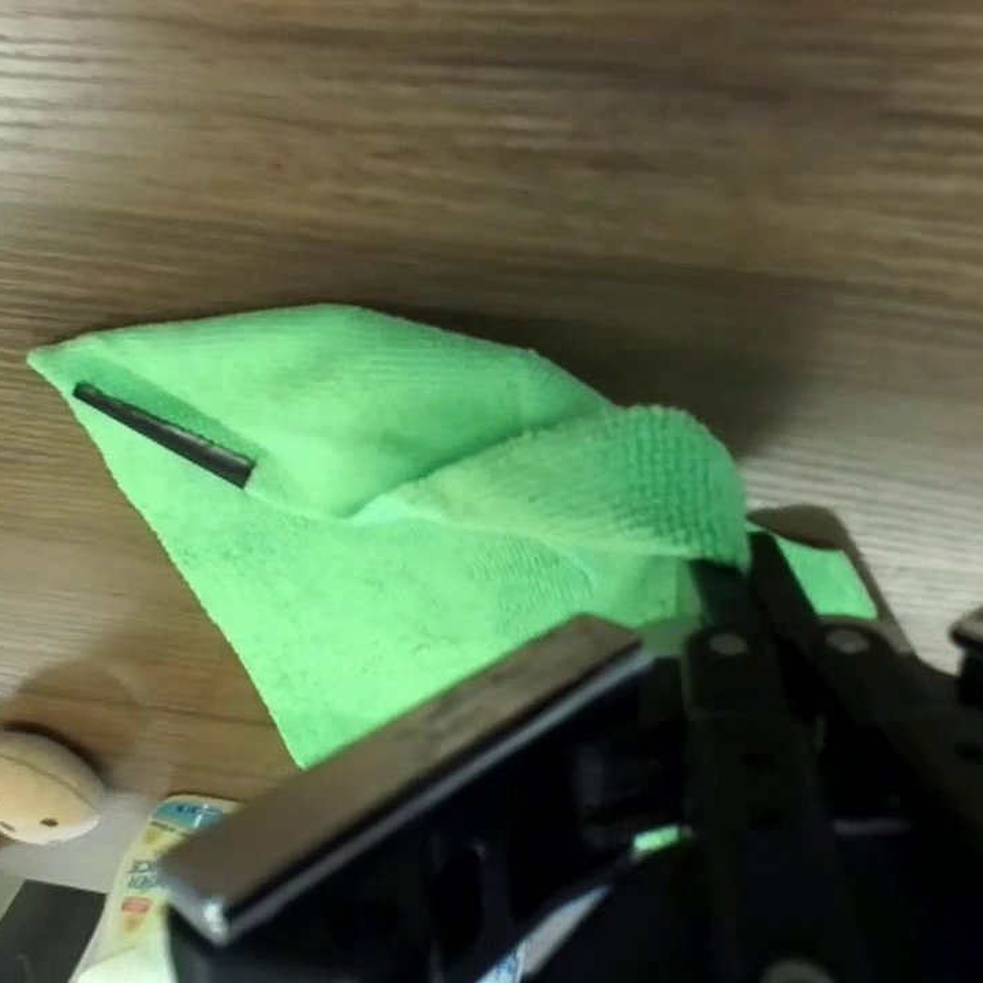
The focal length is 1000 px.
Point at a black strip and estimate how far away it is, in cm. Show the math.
Position in the image: (168, 434)
Endpoints: (75, 389), (248, 476)
Size in the image = √((248 - 75)² + (476 - 389)²) = 194 px
Physical size ≈ 5.0 cm
Depth = focal length × physical size / size in the image = 1000 × 5.0 / 194 = 25.8 cm
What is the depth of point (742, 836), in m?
0.09
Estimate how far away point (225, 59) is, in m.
0.21
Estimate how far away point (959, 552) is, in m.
0.26
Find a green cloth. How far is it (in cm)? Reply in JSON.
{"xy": [423, 445], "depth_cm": 23.3}
